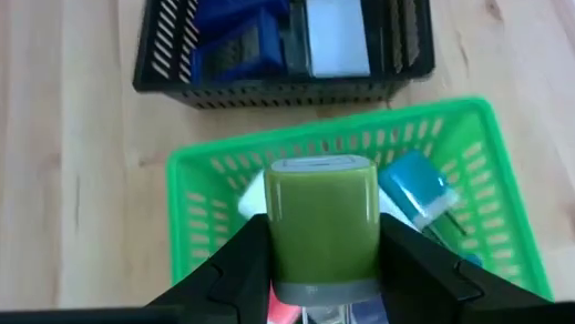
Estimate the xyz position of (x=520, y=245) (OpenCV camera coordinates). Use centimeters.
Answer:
(9.4, 3.4, 14.2)

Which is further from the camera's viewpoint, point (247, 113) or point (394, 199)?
point (247, 113)

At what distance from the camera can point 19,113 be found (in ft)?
0.883

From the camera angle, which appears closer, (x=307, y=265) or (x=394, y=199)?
(x=307, y=265)

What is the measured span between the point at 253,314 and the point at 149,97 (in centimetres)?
21.8

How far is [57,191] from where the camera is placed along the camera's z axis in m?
0.246

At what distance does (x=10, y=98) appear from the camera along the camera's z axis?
0.901 feet

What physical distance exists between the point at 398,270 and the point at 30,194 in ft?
0.855

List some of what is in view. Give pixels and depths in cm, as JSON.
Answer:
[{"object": "green basket", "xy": [514, 236], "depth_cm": 14.4}, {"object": "green block", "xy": [320, 230], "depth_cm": 8.6}]

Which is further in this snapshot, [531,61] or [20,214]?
[20,214]

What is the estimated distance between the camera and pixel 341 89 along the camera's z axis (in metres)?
0.193

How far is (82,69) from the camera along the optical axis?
272 mm

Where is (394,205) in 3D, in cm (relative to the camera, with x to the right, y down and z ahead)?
(5.2, 2.1, 17.2)

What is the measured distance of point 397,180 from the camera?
17.9 centimetres

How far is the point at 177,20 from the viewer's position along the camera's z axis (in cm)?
23.2

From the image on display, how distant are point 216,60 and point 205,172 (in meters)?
0.081

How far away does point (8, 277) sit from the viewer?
9.17 inches

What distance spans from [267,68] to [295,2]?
0.063 m
